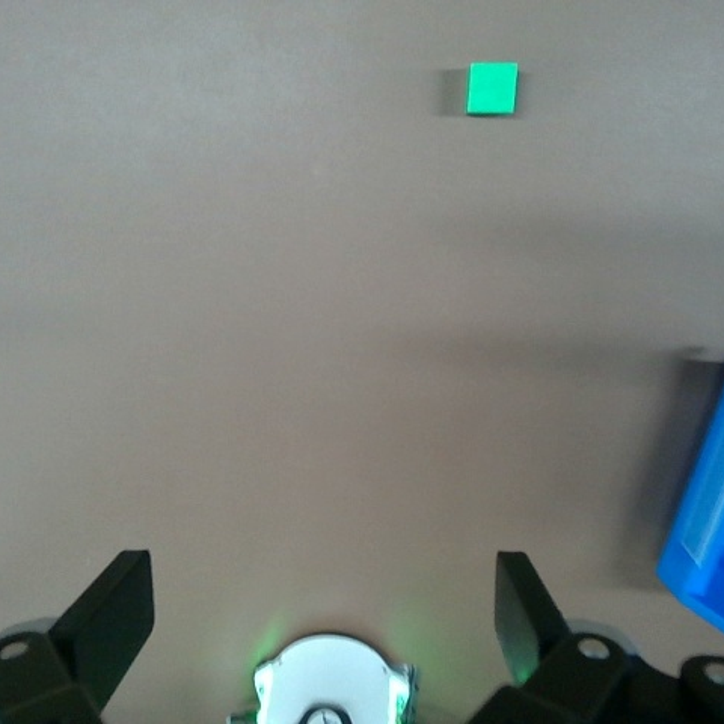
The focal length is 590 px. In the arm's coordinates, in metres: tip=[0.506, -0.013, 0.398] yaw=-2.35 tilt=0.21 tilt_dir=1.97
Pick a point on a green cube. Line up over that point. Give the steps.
Green cube: at (493, 82)
Spot straight below the gripper: (384, 316)
Offset right in the picture ≈ 0.088 m
Offset up in the picture ≈ 0.192 m
Picture right, in the arm's axes = (cos(yaw), sin(yaw)) = (cos(-2.35), sin(-2.35)) = (-0.703, -0.711)
Picture up, in the arm's axes = (-sin(yaw), cos(yaw)) = (0.711, -0.703)
Move = offset right × picture right + offset up × picture up = 0.088 × (-0.703, -0.711) + 0.192 × (0.711, -0.703) = (0.075, -0.198) m
Goal = tip + move = (0.506, -0.013) + (0.075, -0.198) = (0.581, -0.211) m
Distance to move = √(0.075² + (-0.198)²) = 0.212 m
Lined up already (within 0.02 m)? 0.212 ≥ 0.02, so no
